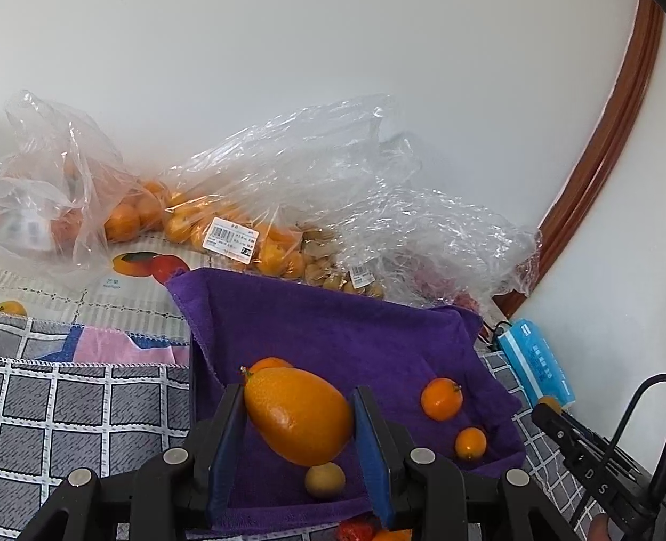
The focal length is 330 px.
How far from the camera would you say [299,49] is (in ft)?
1.064

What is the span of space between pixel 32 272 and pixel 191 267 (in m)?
0.167

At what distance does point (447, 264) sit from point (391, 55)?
281mm

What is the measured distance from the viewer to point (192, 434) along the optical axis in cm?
7.6

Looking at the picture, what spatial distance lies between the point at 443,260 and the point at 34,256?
0.456 m

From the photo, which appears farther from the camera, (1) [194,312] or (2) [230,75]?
(2) [230,75]

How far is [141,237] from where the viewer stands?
312 millimetres

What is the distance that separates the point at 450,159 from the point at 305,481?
1.561 feet

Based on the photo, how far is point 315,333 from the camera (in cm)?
31.4

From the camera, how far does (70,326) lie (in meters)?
0.191

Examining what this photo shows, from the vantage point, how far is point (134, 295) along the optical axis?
24.9 cm

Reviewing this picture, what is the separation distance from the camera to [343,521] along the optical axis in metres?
0.167

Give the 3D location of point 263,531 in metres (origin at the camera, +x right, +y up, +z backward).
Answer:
(-0.036, -0.148, -0.141)

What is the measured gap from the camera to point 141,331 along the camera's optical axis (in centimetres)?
22.6

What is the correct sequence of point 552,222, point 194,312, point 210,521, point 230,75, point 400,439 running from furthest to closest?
point 552,222 > point 230,75 > point 194,312 > point 400,439 > point 210,521

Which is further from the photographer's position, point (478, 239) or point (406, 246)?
point (406, 246)

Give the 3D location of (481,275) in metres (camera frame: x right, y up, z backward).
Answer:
(0.196, -0.003, -0.404)

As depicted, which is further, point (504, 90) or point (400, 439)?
point (504, 90)

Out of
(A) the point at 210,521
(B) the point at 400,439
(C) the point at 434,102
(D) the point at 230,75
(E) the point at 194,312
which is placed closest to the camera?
(A) the point at 210,521

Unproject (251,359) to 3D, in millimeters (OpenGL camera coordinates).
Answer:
(-66, -72, -254)

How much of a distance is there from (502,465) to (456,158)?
429 mm

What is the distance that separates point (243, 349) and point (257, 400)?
0.550ft

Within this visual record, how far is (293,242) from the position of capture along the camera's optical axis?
0.372 meters
